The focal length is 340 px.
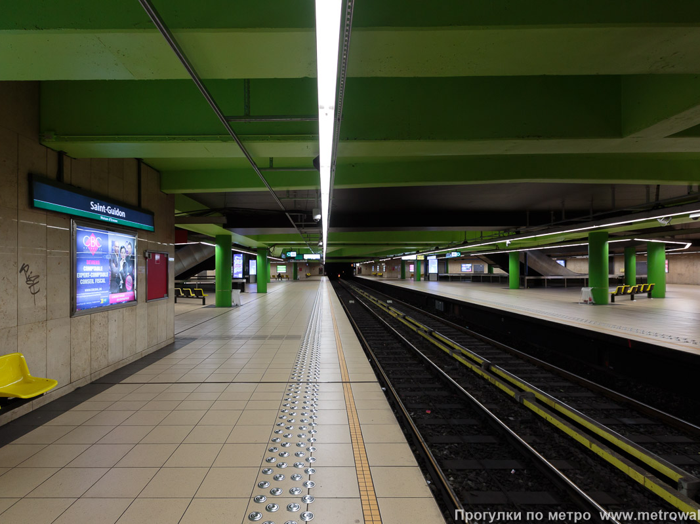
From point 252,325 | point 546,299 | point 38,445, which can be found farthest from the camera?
point 546,299

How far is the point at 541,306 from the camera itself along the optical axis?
13982 millimetres

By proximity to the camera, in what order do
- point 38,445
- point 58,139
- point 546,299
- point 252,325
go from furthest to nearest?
point 546,299 → point 252,325 → point 58,139 → point 38,445

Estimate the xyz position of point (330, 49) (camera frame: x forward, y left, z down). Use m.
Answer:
(1.97, 0.11, -1.22)

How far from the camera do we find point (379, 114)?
14.1 ft

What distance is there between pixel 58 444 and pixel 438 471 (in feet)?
12.5

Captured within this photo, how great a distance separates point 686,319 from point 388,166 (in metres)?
10.5

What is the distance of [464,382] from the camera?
6.41m

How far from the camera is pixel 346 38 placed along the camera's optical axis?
201 centimetres

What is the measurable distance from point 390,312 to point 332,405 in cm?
1221

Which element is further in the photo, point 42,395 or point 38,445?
point 42,395

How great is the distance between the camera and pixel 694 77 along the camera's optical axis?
10.5 feet

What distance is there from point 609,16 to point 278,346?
753 centimetres

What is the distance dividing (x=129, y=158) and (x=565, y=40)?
22.6ft

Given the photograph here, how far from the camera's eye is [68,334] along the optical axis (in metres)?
5.00

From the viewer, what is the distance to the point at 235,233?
47.0ft

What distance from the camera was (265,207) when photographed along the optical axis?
11.0 meters

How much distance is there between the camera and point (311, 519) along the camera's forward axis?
2.44m

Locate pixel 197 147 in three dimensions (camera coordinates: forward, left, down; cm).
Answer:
(463, 202, -152)

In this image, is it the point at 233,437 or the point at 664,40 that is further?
the point at 233,437

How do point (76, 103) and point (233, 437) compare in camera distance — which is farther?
point (76, 103)

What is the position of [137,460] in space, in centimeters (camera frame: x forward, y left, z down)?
(329, 198, 186)

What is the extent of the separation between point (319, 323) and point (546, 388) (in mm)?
7038
